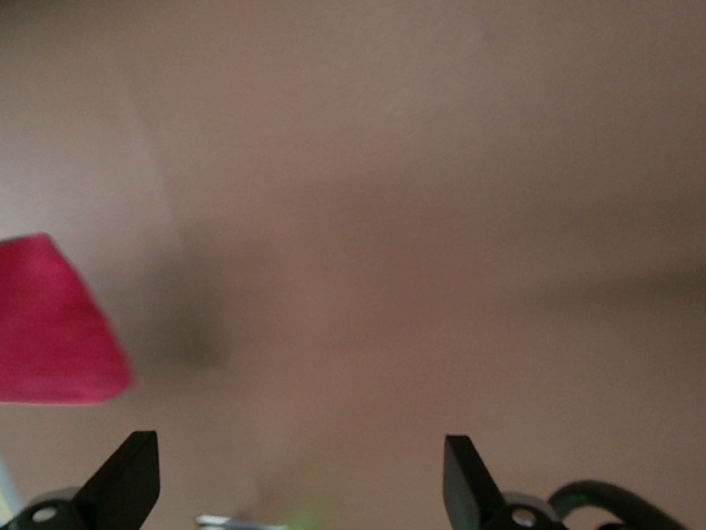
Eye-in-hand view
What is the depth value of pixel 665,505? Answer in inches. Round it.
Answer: Approx. 21 in
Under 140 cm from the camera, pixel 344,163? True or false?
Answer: True
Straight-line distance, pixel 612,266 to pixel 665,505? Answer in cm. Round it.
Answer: Approx. 28 cm
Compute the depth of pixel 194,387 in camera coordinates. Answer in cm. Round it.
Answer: Approx. 77 cm
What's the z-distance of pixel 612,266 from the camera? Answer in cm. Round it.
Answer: Approx. 49 cm
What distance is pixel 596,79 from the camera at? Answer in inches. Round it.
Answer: Approx. 18 in
